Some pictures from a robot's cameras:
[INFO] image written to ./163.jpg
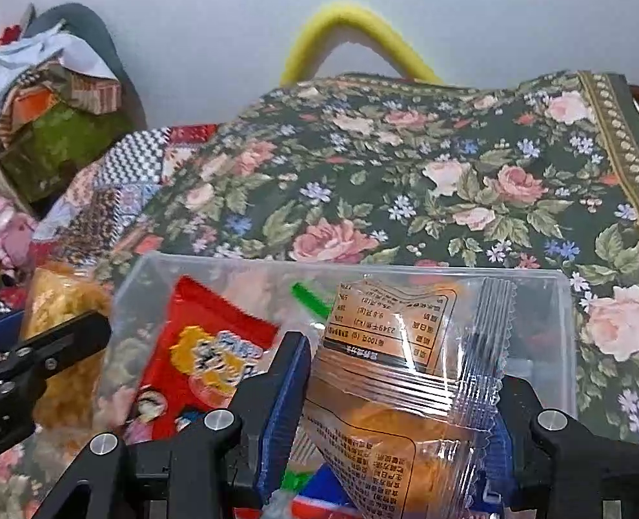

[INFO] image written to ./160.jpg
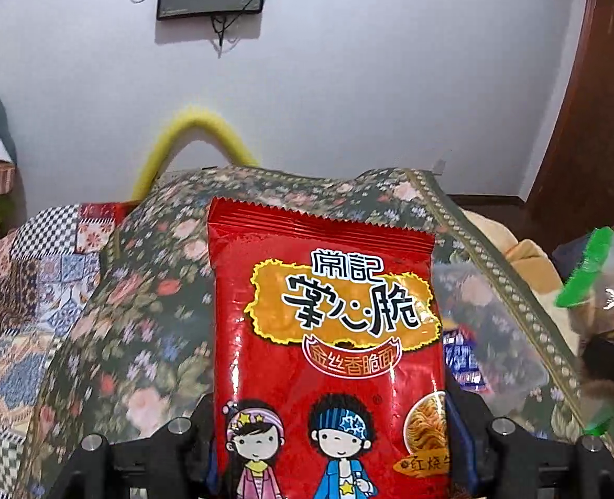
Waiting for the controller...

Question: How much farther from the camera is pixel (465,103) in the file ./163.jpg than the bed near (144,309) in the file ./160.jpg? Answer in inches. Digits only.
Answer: 7.2

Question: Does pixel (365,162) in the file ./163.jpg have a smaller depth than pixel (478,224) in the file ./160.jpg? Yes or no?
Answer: Yes

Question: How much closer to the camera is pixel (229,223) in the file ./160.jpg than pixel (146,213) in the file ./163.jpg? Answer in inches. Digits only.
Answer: 14.0

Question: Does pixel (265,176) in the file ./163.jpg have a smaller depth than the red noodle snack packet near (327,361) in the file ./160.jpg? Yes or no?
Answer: No

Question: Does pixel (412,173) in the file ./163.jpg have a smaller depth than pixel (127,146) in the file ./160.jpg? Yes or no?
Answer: Yes

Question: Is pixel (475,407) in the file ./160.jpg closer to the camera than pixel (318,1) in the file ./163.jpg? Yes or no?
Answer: Yes

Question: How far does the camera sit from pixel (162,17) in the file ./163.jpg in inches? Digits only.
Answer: 46.5

